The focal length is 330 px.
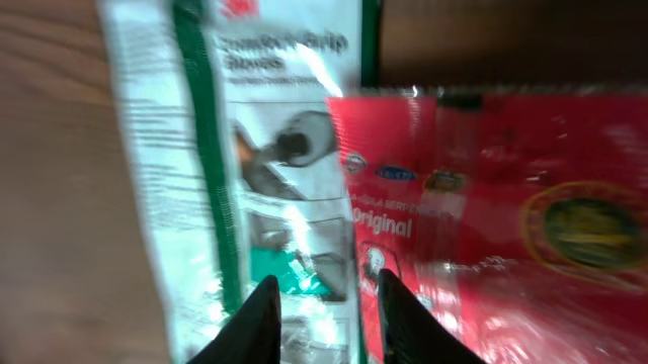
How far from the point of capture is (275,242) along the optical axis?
0.477ft

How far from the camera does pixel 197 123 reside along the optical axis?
14.8 cm

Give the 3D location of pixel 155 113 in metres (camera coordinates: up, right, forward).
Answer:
(0.033, -0.081, 0.161)

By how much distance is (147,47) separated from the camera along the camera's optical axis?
6.02 inches

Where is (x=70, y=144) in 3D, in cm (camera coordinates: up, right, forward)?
(2.4, -16.2, 21.0)

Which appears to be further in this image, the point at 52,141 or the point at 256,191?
the point at 52,141

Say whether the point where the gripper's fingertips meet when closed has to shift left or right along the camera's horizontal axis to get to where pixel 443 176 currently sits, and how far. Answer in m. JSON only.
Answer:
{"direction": "right", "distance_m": 0.042}

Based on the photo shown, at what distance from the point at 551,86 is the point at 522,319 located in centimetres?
7.6

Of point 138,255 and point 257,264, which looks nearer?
point 257,264

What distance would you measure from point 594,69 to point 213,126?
138mm

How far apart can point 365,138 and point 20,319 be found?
1.332ft

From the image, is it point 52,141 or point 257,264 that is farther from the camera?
point 52,141

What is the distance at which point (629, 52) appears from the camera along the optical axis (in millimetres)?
93

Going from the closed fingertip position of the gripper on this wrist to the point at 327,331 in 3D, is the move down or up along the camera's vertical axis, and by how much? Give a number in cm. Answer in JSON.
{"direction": "down", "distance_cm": 3.4}

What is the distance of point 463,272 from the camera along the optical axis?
112 mm

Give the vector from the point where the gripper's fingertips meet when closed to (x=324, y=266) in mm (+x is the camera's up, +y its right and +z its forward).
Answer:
(-2, 2, 45)

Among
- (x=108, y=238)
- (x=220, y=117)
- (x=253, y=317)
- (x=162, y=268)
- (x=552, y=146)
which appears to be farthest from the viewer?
(x=108, y=238)

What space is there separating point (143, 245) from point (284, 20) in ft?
0.55

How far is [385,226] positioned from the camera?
12.1cm

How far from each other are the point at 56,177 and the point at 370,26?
23.8 centimetres

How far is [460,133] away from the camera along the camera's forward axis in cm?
10.6

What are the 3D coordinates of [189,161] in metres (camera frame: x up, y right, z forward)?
(0.009, -0.063, 0.158)

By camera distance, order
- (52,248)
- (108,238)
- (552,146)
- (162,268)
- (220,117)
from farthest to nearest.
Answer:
1. (52,248)
2. (108,238)
3. (162,268)
4. (220,117)
5. (552,146)

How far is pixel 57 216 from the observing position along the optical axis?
242 mm

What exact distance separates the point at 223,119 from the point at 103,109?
9.7 centimetres

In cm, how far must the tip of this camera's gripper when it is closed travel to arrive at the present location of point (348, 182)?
4.6

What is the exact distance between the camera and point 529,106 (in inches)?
3.93
